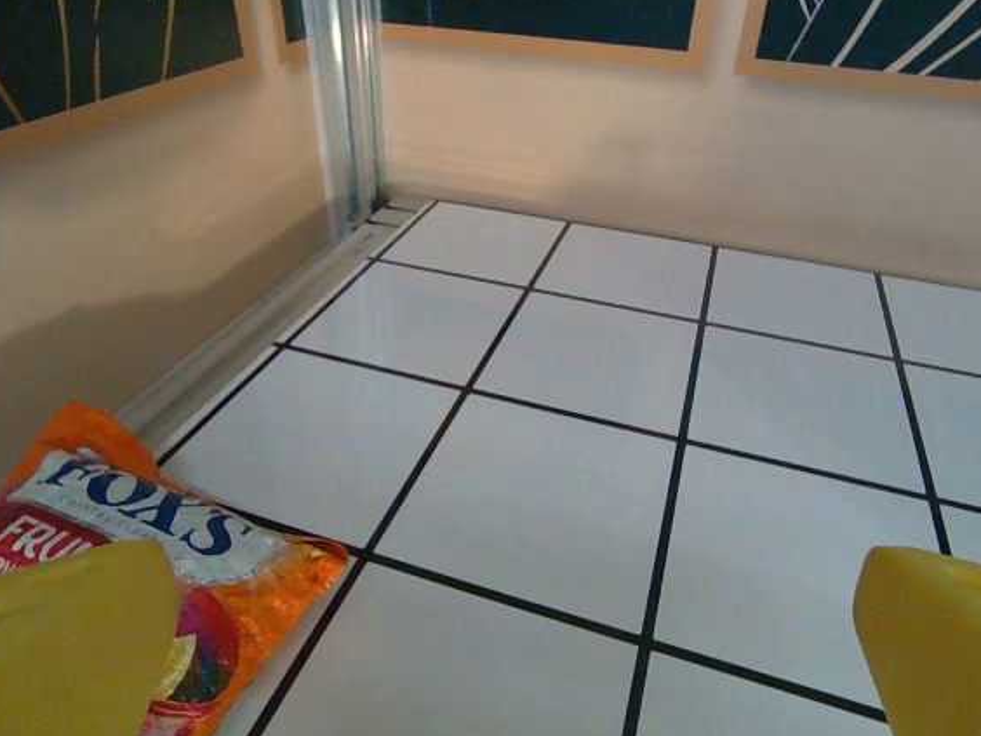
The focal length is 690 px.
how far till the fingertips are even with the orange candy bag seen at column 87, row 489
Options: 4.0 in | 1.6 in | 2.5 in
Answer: 4.0 in
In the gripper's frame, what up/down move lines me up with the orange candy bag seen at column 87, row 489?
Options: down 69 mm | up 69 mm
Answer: down 69 mm
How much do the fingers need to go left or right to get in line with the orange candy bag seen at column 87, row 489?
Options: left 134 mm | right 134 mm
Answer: left 134 mm
